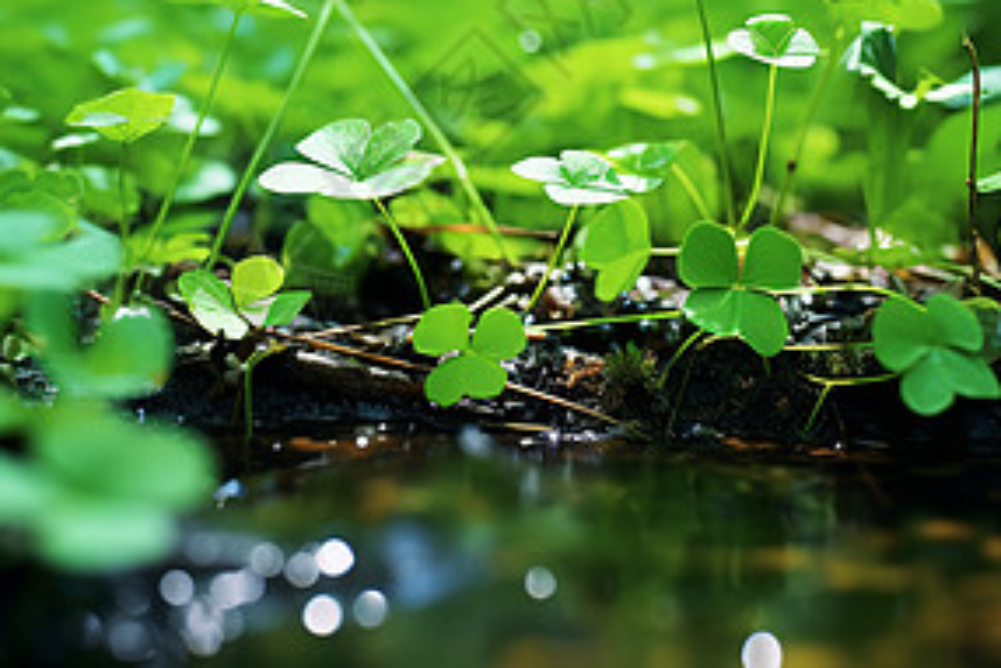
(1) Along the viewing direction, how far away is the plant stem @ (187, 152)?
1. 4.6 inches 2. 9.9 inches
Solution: 2
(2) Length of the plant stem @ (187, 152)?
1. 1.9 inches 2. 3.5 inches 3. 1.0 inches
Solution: 1
